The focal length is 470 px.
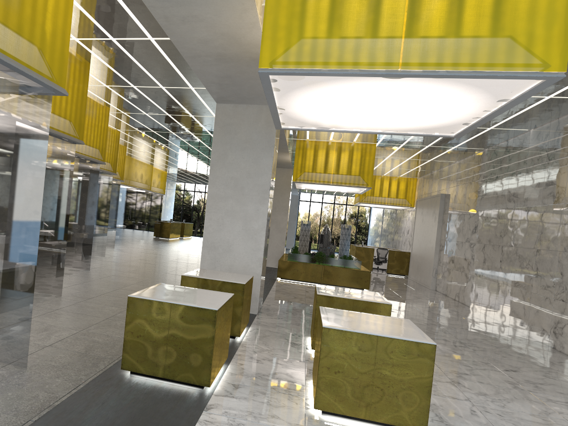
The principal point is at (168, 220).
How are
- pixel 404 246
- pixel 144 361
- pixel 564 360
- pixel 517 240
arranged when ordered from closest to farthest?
1. pixel 144 361
2. pixel 564 360
3. pixel 517 240
4. pixel 404 246

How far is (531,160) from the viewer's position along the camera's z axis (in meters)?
13.8

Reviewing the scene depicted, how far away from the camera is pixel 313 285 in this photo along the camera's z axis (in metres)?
19.2

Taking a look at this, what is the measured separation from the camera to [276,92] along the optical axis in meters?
6.45

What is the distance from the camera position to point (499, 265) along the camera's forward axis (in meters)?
15.3

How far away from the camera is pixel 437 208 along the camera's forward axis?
22.6 meters

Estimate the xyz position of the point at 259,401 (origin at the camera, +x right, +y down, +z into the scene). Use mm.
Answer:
(1196, 2401, 6275)

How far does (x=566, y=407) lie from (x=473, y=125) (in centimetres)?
458

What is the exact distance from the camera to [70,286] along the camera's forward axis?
1341 centimetres

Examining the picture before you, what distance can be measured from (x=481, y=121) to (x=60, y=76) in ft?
19.7

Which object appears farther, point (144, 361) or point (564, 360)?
point (564, 360)

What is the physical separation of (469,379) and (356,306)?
2.24 metres

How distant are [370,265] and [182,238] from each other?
20.1 meters

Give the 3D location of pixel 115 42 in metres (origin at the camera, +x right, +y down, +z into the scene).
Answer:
(-1.15, -3.85, 10.24)

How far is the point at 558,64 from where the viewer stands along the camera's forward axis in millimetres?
4763

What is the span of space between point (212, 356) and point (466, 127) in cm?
527

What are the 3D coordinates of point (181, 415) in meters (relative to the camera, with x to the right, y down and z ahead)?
(0.14, 2.31, 5.58)

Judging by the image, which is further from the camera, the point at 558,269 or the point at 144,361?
the point at 558,269

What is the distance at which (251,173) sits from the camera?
12.2m

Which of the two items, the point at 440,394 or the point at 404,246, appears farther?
the point at 404,246

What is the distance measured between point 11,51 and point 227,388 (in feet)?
16.9

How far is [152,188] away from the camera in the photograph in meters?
38.3

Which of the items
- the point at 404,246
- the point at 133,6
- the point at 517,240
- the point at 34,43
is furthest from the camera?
the point at 404,246
